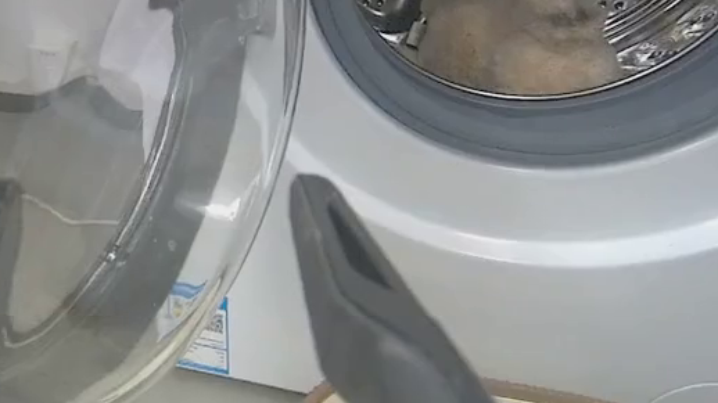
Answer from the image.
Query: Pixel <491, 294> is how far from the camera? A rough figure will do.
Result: 61 cm.
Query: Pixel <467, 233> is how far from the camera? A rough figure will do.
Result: 59 cm.
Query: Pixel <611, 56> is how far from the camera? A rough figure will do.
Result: 65 cm.
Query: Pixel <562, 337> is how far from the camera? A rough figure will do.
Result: 63 cm.
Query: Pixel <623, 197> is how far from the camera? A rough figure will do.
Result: 57 cm.
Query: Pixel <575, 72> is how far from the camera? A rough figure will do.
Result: 66 cm.
